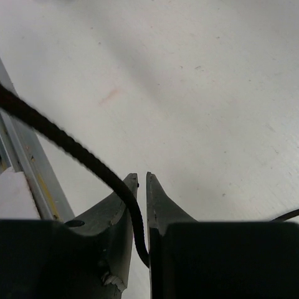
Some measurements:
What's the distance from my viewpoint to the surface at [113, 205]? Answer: Roughly 9.4 cm from the viewpoint.
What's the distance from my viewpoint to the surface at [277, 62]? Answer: Roughly 25.3 cm from the viewpoint.
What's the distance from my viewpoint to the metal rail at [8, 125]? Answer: Roughly 34.3 cm from the viewpoint.
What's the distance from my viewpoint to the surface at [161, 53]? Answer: Roughly 29.8 cm from the viewpoint.
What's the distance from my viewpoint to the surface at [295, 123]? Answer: Roughly 22.7 cm from the viewpoint.
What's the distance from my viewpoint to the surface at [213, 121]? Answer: Roughly 24.9 cm from the viewpoint.
